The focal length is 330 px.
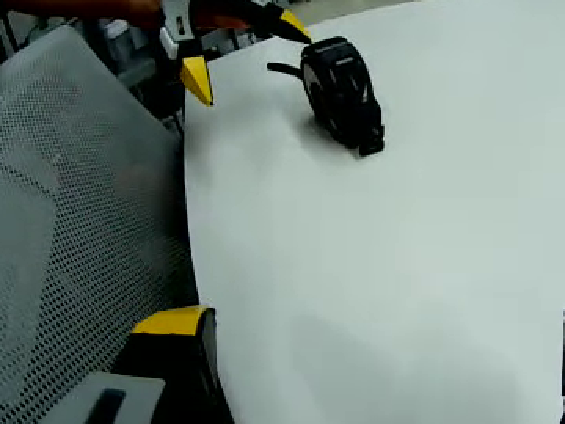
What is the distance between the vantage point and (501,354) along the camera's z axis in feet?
0.457

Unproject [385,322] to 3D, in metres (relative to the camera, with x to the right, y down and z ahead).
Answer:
(0.055, 0.065, 0.178)

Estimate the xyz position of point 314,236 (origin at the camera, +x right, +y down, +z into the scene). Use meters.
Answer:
(0.023, 0.017, 0.237)

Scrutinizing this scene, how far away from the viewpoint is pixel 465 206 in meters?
0.210

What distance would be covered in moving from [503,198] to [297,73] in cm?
32.5

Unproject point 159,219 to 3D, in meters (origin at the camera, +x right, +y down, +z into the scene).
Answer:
(-0.115, 0.010, 0.295)

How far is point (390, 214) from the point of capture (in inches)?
9.01

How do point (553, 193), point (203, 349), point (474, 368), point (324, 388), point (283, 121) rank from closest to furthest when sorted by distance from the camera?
point (203, 349) → point (474, 368) → point (324, 388) → point (553, 193) → point (283, 121)

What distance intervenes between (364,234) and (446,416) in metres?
0.132

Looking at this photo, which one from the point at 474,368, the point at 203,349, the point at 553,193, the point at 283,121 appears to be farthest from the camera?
the point at 283,121

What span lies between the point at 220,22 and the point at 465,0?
1.881ft

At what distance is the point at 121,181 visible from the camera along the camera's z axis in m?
0.269

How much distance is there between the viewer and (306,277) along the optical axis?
216 millimetres

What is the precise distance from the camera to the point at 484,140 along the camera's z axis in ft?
0.808

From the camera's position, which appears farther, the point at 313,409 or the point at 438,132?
the point at 438,132

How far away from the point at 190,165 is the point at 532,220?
32.2cm

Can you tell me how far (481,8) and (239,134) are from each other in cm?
55.6

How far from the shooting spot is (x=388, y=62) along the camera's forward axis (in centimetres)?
39.6

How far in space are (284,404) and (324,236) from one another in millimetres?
119

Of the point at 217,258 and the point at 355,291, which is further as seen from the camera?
the point at 217,258

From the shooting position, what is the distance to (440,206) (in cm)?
21.8

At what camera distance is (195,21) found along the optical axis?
32.8 cm
